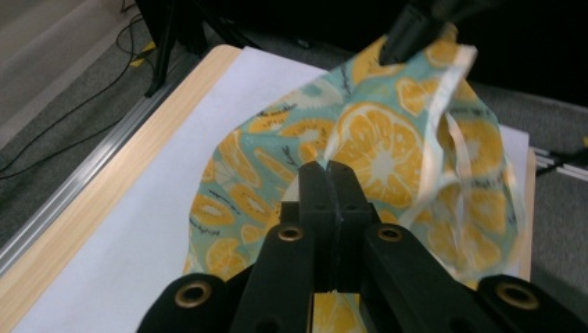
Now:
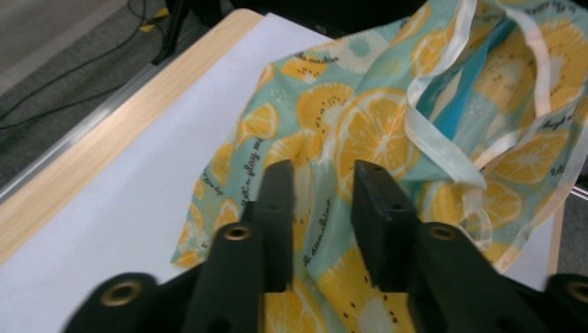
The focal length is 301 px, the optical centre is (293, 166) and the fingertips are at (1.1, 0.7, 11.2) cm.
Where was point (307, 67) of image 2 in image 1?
[270, 119]
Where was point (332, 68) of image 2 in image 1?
[293, 112]
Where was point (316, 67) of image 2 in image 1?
[279, 116]
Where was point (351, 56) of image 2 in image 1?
[307, 98]
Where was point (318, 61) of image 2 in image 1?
[279, 112]
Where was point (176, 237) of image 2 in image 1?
[180, 268]
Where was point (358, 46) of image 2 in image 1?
[310, 91]
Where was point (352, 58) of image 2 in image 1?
[309, 100]
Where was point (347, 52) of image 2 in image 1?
[302, 97]
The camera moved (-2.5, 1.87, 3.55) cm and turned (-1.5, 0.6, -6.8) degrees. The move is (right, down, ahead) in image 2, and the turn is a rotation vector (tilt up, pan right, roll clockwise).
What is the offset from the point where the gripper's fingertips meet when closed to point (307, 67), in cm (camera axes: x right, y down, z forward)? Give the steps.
In image 1: (270, 119)
Lens distortion: small
Corrected for the turn = (270, 119) rotated by (1.5, -0.6, 6.8) degrees = (273, 108)
Disparity in y = 108 − 67 = 41 px
Pixels from centre = 108 − 166 = -58 px
Depth = (focal length × move down − pixels from centre × move ahead) / disparity = (301 × 1.87 − (-58) × 3.55) / 41 = (562.87 − (-205.9)) / 41 = 768.77 / 41 = 18.8 cm
Right of the camera = (x − centre x) × depth / focal length = (307 − 293) × 18.8 / 301 = 0.9 cm
Down from the camera = (y − centre y) × depth / focal length = (67 − 166) × 18.8 / 301 = -6.2 cm
From the fingertips = (right, down, depth) − fingertips = (0.9, -6.2, 18.8) − (1.1, 0.7, 11.2) = (-0.2, -6.9, 7.6) cm
Would the fingertips close on that exact spot? no
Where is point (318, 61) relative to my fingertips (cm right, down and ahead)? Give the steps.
In image 1: (279, 112)
Lens distortion: small
Corrected for the turn = (279, 112) rotated by (1.5, -0.6, 6.8) degrees = (283, 102)
Disparity in y = 102 − 61 = 41 px
Pixels from centre = 102 − 166 = -64 px
Depth = (focal length × move down − pixels from centre × move ahead) / disparity = (301 × 1.87 − (-64) × 3.55) / 41 = (562.87 − (-227.2)) / 41 = 790.07 / 41 = 19.3 cm
Right of the camera = (x − centre x) × depth / focal length = (318 − 293) × 19.3 / 301 = 1.6 cm
Down from the camera = (y − centre y) × depth / focal length = (61 − 166) × 19.3 / 301 = -6.7 cm
From the fingertips = (right, down, depth) − fingertips = (1.6, -6.7, 19.3) − (1.1, 0.7, 11.2) = (0.5, -7.4, 8.1) cm
Would the fingertips close on that exact spot? no
